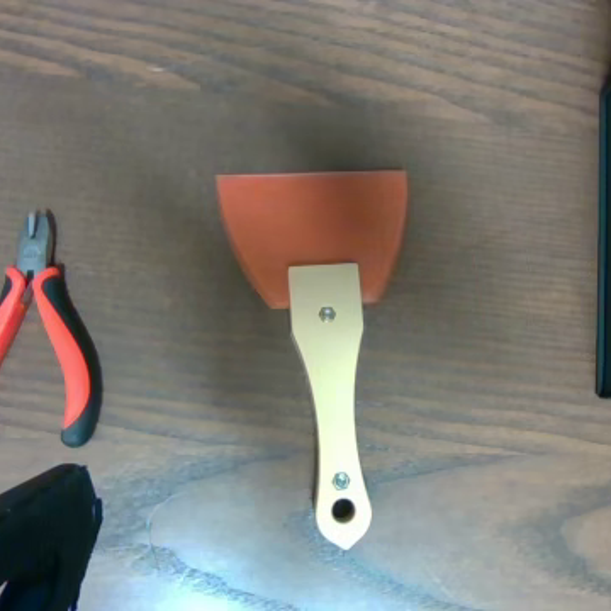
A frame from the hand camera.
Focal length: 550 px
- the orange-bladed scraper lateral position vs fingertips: 1.0 inches to the left
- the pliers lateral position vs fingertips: 6.0 inches to the left
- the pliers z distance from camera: 9.8 inches
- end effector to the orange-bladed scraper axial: 7.6 inches
